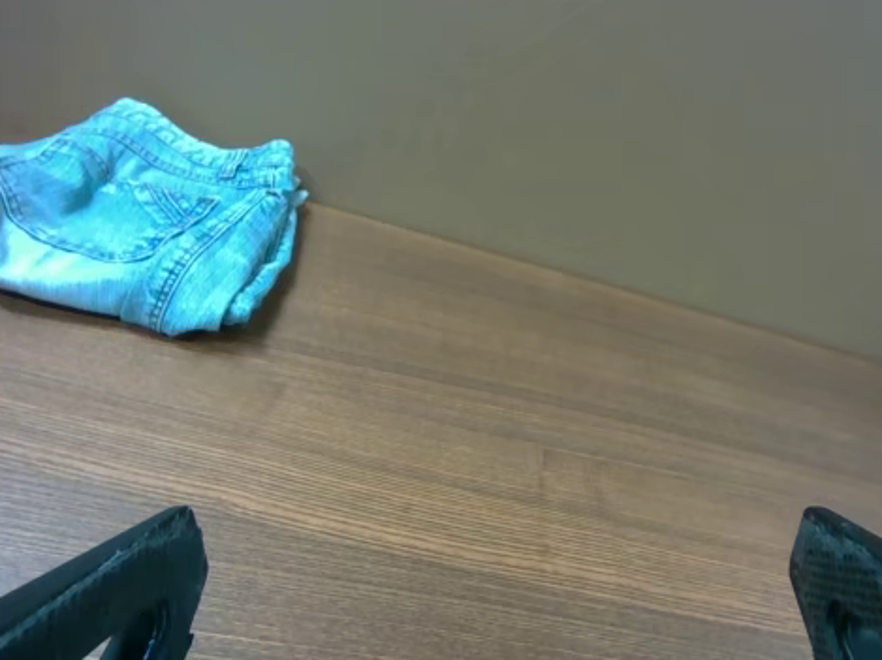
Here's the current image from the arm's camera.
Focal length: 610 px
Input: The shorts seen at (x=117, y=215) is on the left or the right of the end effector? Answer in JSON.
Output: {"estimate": "left"}
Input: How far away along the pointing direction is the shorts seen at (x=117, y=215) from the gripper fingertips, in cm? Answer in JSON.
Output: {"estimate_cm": 34.6}
